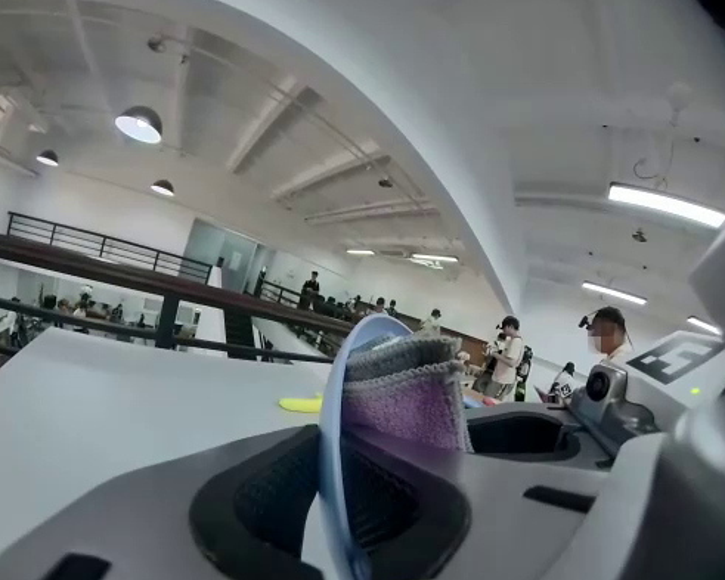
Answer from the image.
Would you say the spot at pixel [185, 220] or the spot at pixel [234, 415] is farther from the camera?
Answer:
The spot at pixel [185, 220] is the farther one.
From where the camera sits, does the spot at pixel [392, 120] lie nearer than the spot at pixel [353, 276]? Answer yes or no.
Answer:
Yes.
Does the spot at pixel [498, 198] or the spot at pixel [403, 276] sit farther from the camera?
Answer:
The spot at pixel [403, 276] is the farther one.
